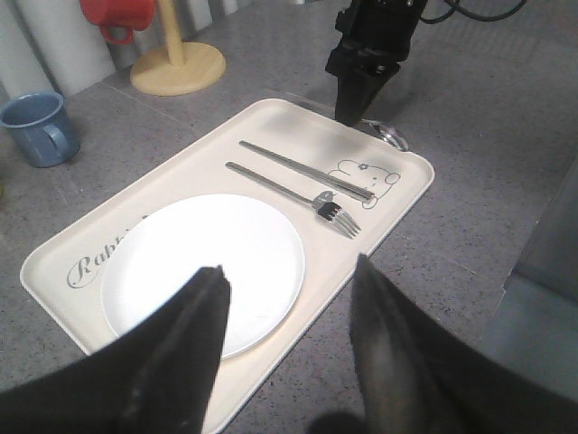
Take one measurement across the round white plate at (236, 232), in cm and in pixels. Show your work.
Actual size ≈ 18.0 cm
Edges: (114, 251), (299, 291)
Size in the image = √((299 - 114)² + (291 - 251)²) = 189 px
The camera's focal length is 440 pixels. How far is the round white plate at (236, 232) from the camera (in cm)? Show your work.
Depth = focal length · actual size / size in the image = 440 · 18.0 / 189 = 41.9 cm
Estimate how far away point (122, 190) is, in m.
0.52
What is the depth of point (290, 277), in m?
0.40
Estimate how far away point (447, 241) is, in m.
0.44
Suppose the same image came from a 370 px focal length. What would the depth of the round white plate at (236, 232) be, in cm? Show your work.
Depth = focal length · actual size / size in the image = 370 · 18.0 / 189 = 35.2 cm
